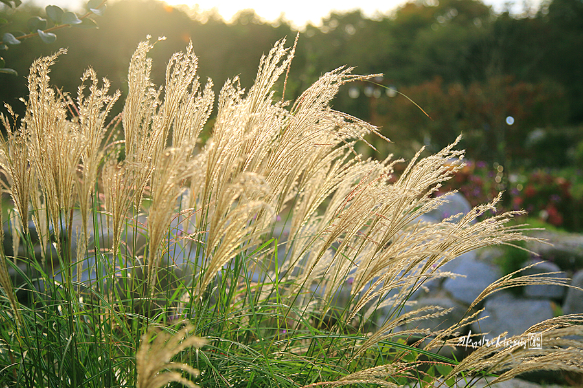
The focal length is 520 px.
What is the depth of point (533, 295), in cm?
279.3
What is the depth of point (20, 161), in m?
1.16
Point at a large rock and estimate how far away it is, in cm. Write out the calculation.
Location: (511, 315)
Edge pixels: (472, 323), (552, 308)
Apparent span = √((552 − 472)² + (323 − 308)²) = 81 px
Real span ≈ 42.0 cm
Distance from the camera = focal length × real span / apparent span = 520 × 42.0 / 81 = 269.6 cm
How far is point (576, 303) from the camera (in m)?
2.48
